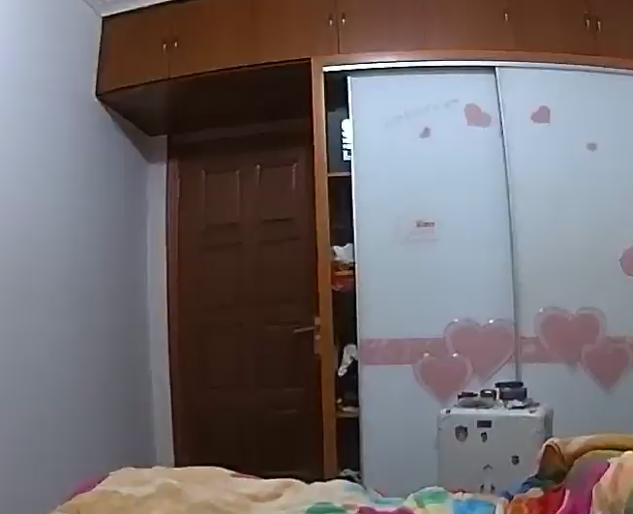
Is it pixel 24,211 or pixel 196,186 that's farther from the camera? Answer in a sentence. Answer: In terms of distance to the camera, between pixel 24,211 and pixel 196,186 the larger belongs to pixel 196,186.
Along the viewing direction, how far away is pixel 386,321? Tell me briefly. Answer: Pixel 386,321 sits 7.5 ft from the camera.
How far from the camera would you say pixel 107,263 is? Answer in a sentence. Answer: From the viewpoint of this photo, pixel 107,263 is 8.8 ft away.
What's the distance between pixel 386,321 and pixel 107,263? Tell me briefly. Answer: The straight-line distance between pixel 386,321 and pixel 107,263 is 4.3 ft.
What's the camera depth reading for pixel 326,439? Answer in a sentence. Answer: The distance from the camera to pixel 326,439 comes out to 7.2 ft.
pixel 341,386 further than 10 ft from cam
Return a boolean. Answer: False
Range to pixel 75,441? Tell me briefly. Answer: The distance from the camera to pixel 75,441 is 7.2 ft.
